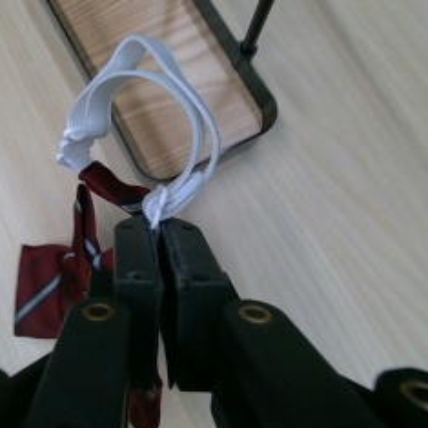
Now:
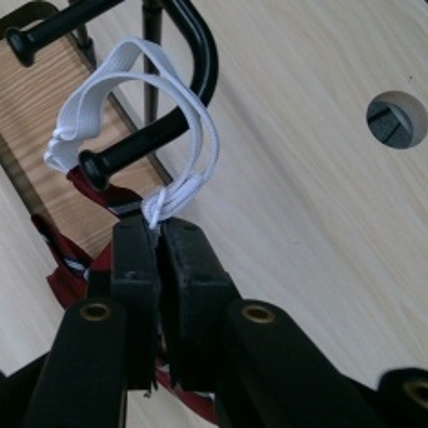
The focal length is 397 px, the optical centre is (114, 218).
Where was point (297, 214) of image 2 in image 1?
[398, 148]
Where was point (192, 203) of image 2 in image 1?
[281, 128]
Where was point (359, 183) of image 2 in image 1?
out of view
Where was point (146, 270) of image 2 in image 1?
on the gripper
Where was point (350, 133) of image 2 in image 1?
out of view
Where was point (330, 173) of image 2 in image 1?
out of view
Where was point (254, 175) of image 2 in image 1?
[352, 104]
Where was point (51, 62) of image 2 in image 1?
out of view
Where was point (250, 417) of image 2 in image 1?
on the gripper
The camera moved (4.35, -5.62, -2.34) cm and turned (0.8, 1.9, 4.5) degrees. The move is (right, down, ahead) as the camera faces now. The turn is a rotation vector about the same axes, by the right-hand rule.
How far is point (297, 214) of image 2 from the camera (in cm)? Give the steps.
Same point in image 1: (398, 148)
Lens distortion: small
Without the rotation = (398, 148) rotated by (-0.8, -1.9, -4.5) degrees = (372, 134)
Disparity in y = 134 - 214 = -80 px
Pixels from centre = 134 - 218 = -84 px
Depth = (focal length * move down - pixels from centre * move ahead) / disparity = (397 * (-5.62) - (-84) * (-2.34)) / (-80) = (-2231.14 - 196.56) / (-80) = -2427.7 / (-80) = 30.3 cm
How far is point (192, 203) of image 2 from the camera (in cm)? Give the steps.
Same point in image 1: (281, 128)
Lens distortion: small
Without the rotation = (281, 128) rotated by (-0.8, -1.9, -4.5) degrees = (258, 123)
Disparity in y = 123 - 203 = -80 px
Pixels from centre = 123 - 218 = -95 px
Depth = (focal length * move down - pixels from centre * move ahead) / disparity = (397 * (-5.62) - (-95) * (-2.34)) / (-80) = (-2231.14 - 222.3) / (-80) = -2453.44 / (-80) = 30.7 cm
